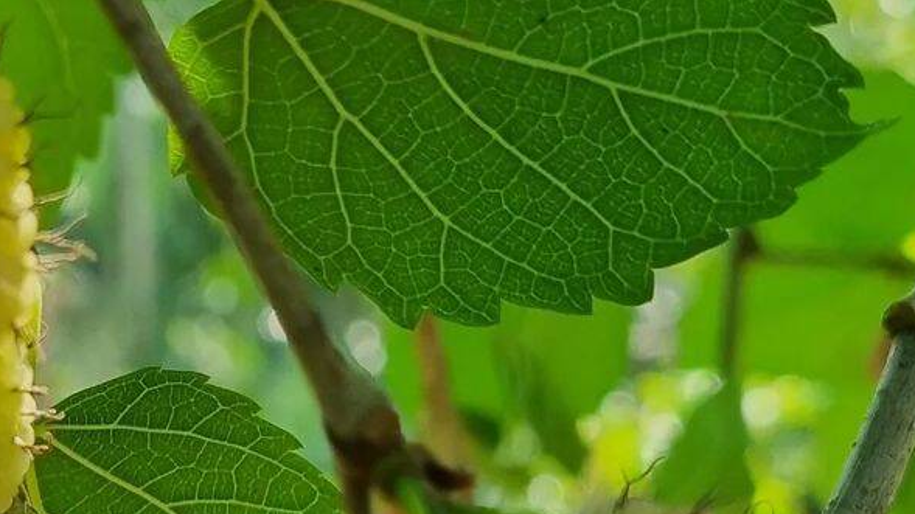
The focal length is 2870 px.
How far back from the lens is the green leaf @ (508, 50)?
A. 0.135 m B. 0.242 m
B

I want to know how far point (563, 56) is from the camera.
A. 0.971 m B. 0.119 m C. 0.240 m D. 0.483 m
C

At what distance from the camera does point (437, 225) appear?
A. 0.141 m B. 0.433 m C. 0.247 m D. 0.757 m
C

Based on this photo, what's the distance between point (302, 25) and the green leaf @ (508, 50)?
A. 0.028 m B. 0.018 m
B

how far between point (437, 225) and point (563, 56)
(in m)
0.018 m

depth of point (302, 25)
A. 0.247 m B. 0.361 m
A

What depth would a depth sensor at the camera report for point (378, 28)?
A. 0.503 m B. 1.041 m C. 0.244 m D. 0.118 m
C

